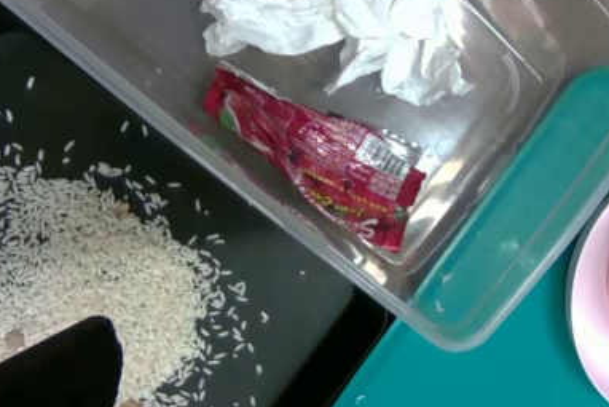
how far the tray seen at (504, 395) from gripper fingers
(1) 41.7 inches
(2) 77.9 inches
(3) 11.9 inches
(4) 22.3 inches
3
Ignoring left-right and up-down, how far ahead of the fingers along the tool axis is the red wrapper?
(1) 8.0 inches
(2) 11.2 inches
1
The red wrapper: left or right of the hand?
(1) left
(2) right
1
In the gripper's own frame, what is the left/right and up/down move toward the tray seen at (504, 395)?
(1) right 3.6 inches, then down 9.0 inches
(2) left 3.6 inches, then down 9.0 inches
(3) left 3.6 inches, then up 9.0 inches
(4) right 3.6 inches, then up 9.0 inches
1
